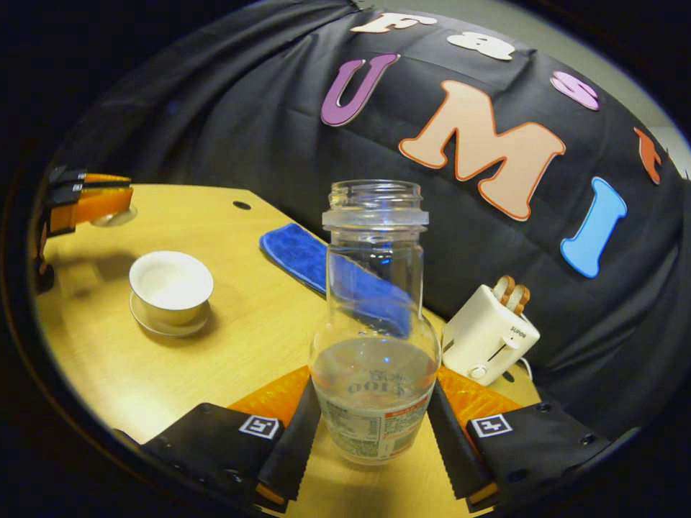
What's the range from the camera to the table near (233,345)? 200 mm.
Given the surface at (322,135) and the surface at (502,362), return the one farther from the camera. The surface at (322,135).
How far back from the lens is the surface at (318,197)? 578 mm.
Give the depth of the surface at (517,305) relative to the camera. 296 mm.
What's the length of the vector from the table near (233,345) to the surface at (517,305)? 412 mm.
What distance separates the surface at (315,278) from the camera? 376 mm.
